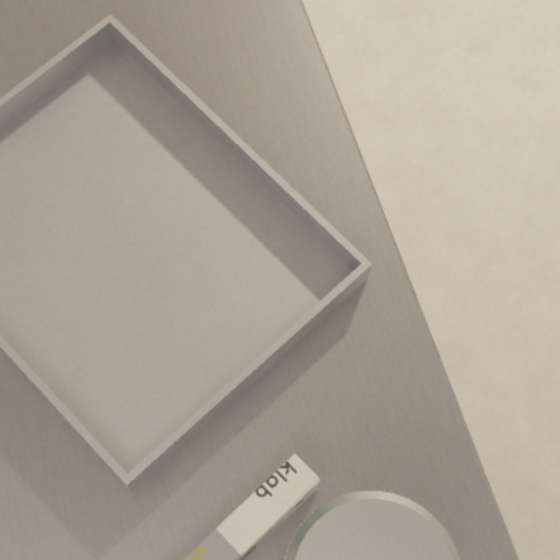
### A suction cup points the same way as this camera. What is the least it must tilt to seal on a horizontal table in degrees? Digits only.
22

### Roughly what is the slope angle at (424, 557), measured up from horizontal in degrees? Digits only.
0

